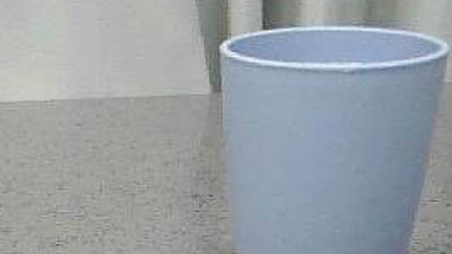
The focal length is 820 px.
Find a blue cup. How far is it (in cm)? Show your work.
Position in the image: (334, 177)
Opposite edges: (226, 183), (422, 183)
Size in pixels = 422 - 226 = 196 px
True size: about 6.8 cm
Distance from the camera = focal length * true size / size in pixels = 820 * 6.8 / 196 = 28.4 cm
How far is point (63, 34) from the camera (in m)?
0.655
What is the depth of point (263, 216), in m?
0.293
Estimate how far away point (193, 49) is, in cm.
67.2
